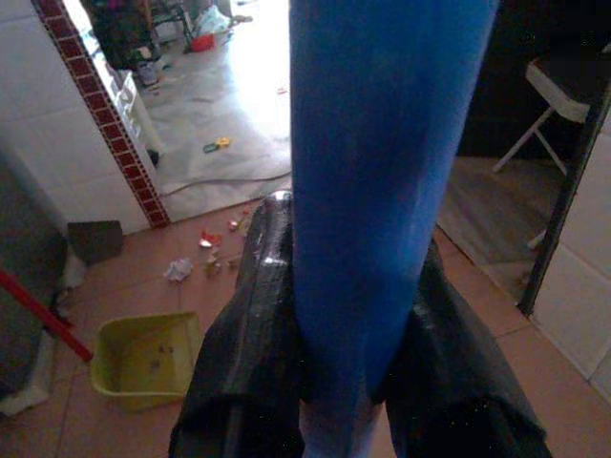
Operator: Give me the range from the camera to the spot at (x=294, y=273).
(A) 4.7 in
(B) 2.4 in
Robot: (B) 2.4 in
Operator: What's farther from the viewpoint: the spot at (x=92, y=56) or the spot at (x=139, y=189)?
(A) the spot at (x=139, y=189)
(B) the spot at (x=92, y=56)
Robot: (A) the spot at (x=139, y=189)
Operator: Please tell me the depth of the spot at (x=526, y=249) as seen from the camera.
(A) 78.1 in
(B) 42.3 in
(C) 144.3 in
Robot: (B) 42.3 in
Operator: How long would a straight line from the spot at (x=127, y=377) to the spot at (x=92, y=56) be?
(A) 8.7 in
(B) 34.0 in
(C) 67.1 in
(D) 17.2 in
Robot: (B) 34.0 in
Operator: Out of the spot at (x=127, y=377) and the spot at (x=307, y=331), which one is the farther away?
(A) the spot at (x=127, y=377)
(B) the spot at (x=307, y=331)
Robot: (A) the spot at (x=127, y=377)
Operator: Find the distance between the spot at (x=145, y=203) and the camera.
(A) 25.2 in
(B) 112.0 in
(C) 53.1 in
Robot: (C) 53.1 in
